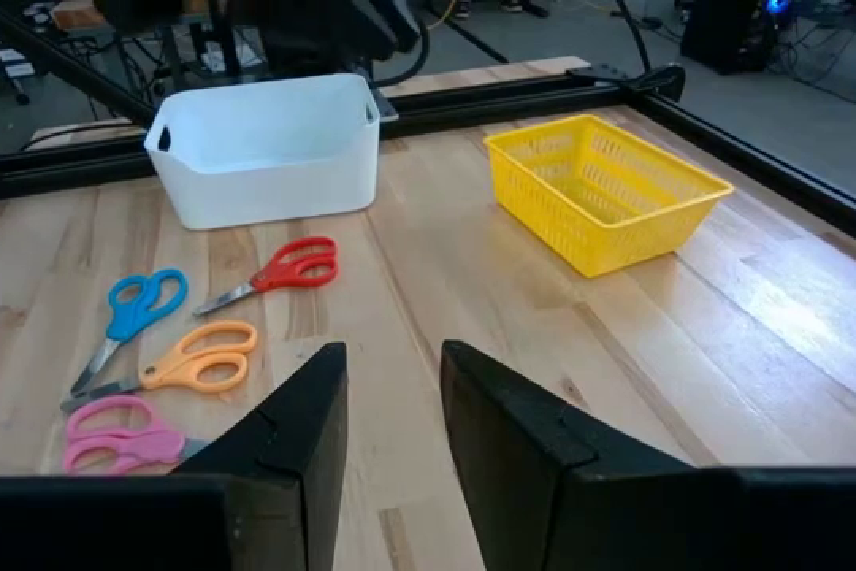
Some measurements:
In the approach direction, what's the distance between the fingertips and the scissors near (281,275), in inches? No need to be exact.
About 11 inches.
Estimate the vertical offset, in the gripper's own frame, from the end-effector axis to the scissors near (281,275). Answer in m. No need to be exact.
Down: 0.08 meters.
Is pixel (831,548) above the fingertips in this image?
No.
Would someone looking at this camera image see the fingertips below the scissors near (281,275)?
Yes.
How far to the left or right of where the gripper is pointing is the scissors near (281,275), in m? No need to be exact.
Left: 0.07 meters.
